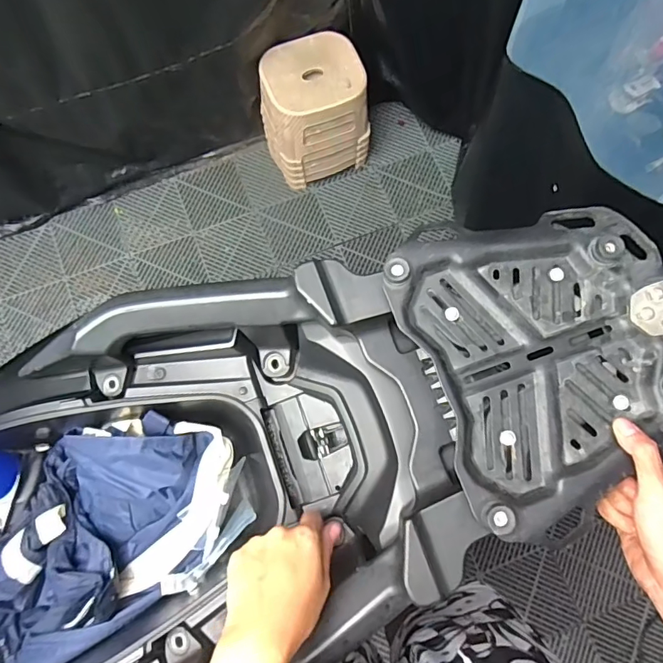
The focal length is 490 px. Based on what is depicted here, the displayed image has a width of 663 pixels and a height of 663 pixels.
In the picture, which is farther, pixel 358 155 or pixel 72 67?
pixel 358 155

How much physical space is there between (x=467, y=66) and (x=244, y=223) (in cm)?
76.2

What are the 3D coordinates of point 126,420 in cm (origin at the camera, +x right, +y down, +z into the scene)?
(-25.0, 10.9, 59.0)

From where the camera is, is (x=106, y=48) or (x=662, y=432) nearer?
(x=662, y=432)

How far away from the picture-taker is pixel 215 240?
150.7 centimetres

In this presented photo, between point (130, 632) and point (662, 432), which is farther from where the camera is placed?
point (130, 632)

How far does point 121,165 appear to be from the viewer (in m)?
1.453

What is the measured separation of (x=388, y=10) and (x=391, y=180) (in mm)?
471

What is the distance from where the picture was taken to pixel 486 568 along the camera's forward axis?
1277mm

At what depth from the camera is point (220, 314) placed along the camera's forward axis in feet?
1.634

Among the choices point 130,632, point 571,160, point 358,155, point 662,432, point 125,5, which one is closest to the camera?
point 662,432

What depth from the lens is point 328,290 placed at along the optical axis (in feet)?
1.527

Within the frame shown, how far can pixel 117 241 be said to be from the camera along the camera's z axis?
4.907 feet

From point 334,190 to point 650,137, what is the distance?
956 mm

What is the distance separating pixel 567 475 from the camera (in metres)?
0.411

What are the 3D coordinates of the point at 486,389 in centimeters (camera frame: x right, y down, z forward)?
(13.9, 5.2, 43.6)

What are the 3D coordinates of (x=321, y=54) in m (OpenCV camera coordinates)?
(-0.027, -0.719, 1.259)

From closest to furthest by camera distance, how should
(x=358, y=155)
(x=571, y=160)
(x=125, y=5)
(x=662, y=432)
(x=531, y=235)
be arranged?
(x=662, y=432) → (x=531, y=235) → (x=571, y=160) → (x=125, y=5) → (x=358, y=155)

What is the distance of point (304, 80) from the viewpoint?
4.128ft

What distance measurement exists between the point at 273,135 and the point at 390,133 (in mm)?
412

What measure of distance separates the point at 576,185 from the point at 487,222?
29.5 centimetres

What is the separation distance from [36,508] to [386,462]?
444 mm

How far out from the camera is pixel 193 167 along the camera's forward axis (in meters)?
1.576
